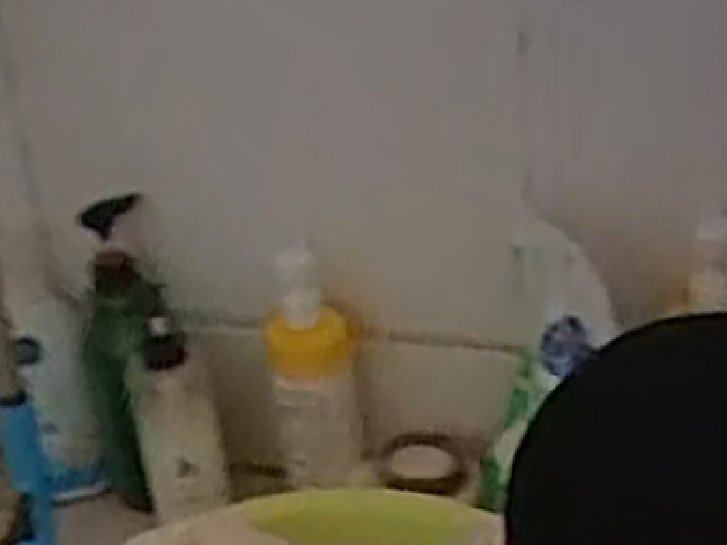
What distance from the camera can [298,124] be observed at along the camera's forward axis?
4.412ft

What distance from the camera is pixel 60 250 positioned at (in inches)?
49.79

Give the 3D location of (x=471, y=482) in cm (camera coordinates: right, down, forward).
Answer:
(8.5, 16.7, 116.8)

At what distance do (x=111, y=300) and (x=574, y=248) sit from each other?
1.360 ft

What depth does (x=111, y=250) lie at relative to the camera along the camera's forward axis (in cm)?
120.1

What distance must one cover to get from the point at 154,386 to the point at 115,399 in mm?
101

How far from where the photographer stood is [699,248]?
106.2 cm

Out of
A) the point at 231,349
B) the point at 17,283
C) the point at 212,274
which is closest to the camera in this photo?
the point at 231,349

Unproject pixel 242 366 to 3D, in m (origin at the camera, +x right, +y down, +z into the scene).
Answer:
(-0.097, 0.075, 1.173)

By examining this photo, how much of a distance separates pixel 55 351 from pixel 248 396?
186 mm

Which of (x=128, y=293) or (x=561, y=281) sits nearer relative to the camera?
(x=561, y=281)

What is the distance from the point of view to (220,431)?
1.23 meters

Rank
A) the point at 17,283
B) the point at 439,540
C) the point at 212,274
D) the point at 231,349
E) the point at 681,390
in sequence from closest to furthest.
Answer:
the point at 681,390, the point at 439,540, the point at 231,349, the point at 17,283, the point at 212,274

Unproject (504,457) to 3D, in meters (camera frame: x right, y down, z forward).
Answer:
(0.109, 0.143, 1.134)

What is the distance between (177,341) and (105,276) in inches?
3.58

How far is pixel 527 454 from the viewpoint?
1.585ft

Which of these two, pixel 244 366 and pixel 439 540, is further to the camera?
pixel 244 366

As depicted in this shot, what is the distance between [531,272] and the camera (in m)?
1.19

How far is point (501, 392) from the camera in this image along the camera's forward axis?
126.1cm

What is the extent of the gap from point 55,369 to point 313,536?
1.071 ft

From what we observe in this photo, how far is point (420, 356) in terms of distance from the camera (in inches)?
48.98

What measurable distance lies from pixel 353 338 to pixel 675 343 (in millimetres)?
765
